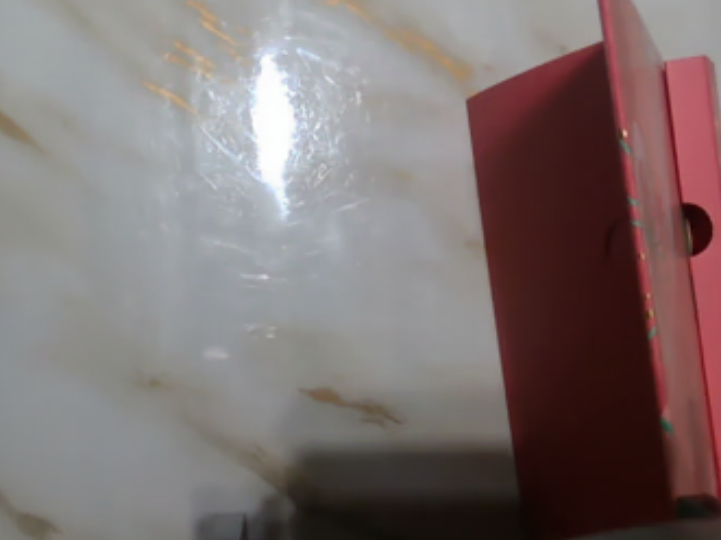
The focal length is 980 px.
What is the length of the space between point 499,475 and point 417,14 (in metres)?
0.20

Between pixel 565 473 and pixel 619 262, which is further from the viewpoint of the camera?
pixel 565 473

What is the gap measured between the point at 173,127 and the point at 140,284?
0.227ft

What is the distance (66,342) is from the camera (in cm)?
41.8

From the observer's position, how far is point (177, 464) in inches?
16.60

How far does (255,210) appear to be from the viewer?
42.3 cm

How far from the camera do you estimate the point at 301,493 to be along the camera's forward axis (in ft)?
1.40

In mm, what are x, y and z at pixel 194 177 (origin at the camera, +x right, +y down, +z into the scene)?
(-71, -40, 421)

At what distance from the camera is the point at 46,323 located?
0.42m

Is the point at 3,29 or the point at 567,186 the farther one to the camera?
the point at 3,29

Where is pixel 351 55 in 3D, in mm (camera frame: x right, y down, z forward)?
(-4, -92, 426)

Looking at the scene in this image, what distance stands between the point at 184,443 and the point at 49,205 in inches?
4.65

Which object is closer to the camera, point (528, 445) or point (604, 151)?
point (604, 151)

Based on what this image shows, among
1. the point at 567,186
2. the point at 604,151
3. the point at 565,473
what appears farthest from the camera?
the point at 565,473

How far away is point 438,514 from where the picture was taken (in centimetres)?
43.0

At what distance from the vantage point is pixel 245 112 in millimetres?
423

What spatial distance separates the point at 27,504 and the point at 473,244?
0.22 meters

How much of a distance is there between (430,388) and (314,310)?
0.199 feet

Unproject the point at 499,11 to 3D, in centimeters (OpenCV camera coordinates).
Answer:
(5.9, -11.0, 43.0)

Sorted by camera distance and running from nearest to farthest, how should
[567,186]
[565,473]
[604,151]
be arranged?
1. [604,151]
2. [567,186]
3. [565,473]

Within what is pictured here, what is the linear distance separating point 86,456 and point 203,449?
0.05 m

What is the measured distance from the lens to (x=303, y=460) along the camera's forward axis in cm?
42.6

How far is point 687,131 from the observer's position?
0.40 m
